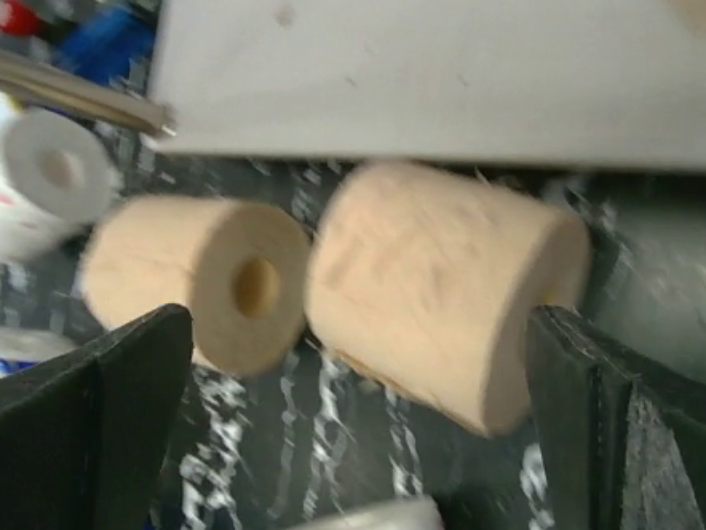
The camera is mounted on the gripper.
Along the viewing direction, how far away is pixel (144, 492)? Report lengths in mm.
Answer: Pixel (144, 492) sits about 120 mm away.
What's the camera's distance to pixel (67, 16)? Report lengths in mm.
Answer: About 693 mm.
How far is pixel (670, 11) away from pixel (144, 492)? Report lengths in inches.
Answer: About 10.8 in.
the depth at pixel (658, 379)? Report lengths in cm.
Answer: It's 9.3 cm away.
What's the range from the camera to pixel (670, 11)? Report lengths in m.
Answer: Its depth is about 0.261 m.
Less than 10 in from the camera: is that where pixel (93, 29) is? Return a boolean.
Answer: False
